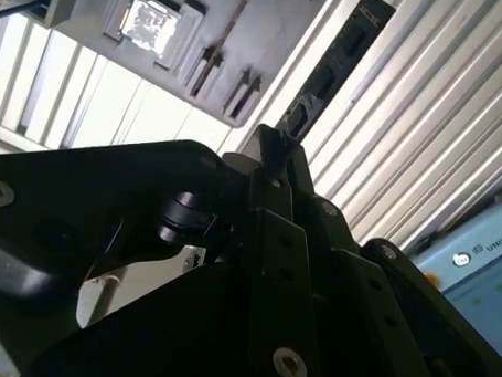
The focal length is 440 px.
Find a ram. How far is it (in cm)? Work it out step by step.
Location: (338, 65)
Opposite edges: (288, 135), (380, 0)
Apparent span = sqrt((380 - 288)^2 + (135 - 0)^2) = 163 px
Actual span ≈ 5.1 cm
Depth = focal length * actual span / apparent span = 440 * 5.1 / 163 = 13.8 cm
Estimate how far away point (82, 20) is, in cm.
33.3
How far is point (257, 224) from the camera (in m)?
0.096
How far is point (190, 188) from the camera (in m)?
0.104
